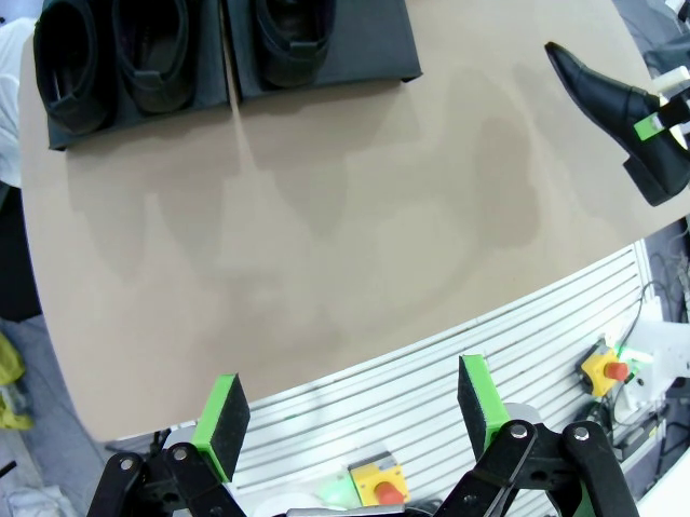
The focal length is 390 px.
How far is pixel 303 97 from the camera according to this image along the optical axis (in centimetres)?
46.1

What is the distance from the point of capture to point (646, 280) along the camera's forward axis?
0.749m

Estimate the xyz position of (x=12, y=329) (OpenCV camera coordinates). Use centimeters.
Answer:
(-126.1, 26.4, 108.3)

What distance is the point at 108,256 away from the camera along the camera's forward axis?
15.71 inches

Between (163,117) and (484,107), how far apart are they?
42.8 cm

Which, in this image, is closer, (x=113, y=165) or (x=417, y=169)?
(x=113, y=165)

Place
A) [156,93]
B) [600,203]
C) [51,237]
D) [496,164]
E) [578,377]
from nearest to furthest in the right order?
1. [156,93]
2. [51,237]
3. [496,164]
4. [600,203]
5. [578,377]

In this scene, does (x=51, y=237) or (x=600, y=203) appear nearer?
(x=51, y=237)

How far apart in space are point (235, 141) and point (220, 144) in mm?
18

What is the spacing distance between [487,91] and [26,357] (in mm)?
1640

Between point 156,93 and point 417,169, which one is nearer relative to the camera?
point 156,93

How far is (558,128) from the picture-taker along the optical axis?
1.802 feet

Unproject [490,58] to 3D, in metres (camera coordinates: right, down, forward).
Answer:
(0.227, -0.312, 0.529)

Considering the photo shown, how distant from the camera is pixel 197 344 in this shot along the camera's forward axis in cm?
41.6

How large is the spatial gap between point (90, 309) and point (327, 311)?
285mm

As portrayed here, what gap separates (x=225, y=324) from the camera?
16.71 inches

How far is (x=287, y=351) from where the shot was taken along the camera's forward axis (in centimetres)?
43.7

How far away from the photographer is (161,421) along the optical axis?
399 millimetres

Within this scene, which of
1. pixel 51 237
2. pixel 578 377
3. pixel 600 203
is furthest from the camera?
pixel 578 377

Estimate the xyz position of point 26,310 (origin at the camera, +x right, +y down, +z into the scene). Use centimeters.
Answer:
(-82.8, 13.1, 77.3)

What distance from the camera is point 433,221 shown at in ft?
1.596

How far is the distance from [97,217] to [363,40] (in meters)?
0.374

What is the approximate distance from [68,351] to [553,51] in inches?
29.11
